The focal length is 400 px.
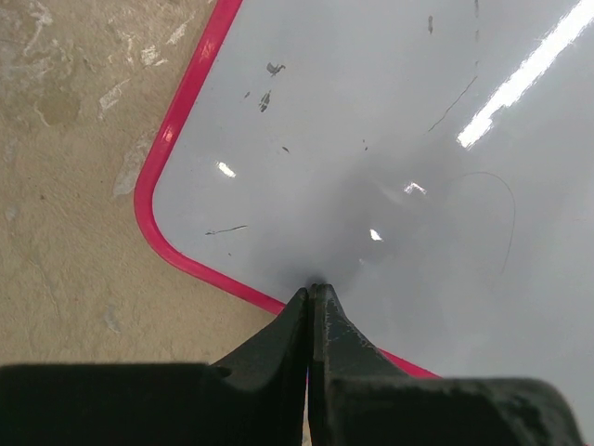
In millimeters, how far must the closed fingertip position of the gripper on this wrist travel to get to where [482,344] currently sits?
75

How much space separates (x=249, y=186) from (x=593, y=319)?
5.84 inches

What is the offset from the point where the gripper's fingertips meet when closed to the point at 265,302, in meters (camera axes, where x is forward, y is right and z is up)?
(0.007, -0.019, -0.005)

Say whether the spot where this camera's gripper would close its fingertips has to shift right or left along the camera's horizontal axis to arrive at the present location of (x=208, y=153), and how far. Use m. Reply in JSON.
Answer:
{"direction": "left", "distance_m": 0.036}

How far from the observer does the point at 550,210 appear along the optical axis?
0.438ft

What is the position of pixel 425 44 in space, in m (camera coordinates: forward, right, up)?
(0.115, 0.038, 0.053)

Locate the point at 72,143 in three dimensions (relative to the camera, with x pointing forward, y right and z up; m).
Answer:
(0.136, -0.072, 0.026)

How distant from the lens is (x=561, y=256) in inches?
5.54

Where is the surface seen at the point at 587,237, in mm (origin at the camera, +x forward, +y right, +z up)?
(137, 108, -5)

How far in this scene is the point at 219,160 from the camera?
0.134 meters

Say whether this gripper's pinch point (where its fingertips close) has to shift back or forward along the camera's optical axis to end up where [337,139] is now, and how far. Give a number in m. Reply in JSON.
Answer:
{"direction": "back", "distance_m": 0.019}

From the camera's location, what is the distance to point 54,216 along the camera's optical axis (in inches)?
5.79

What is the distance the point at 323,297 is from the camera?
0.421 feet

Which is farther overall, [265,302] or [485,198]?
[265,302]

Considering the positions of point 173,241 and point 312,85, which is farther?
point 173,241

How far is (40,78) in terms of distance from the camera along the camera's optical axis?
0.128m

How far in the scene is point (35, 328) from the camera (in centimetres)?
16.8

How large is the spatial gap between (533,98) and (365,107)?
54mm

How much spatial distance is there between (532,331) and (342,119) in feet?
0.386

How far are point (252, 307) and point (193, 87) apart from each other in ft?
0.270

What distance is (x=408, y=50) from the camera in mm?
116

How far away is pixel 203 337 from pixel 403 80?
0.123 meters

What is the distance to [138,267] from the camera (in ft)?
0.504
